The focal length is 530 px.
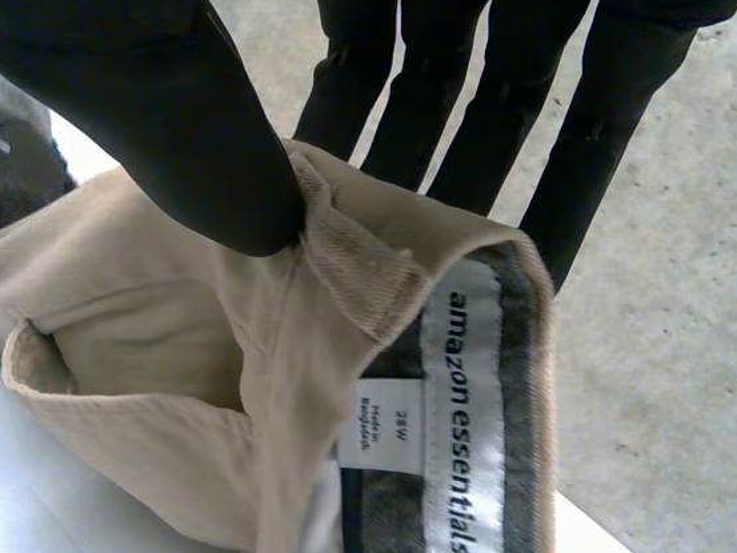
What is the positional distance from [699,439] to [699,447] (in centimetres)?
1.1

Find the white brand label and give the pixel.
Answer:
(464,425)

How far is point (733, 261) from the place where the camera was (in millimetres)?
600

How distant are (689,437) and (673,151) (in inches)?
13.96

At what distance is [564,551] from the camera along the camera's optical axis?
63.9 cm

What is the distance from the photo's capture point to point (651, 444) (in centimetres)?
67.0

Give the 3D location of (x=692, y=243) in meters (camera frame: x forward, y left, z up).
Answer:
(0.616, -0.381, 0.039)

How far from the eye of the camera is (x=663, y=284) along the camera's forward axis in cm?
63.8

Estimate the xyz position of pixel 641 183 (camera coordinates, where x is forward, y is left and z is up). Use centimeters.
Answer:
(63.1, -32.9, 11.2)

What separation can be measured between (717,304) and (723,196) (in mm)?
126

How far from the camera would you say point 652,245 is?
0.636m

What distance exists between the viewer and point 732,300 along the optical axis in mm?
607

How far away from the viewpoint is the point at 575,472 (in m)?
0.716

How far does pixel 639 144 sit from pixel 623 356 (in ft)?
0.867

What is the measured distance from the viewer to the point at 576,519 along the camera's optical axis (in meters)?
0.697
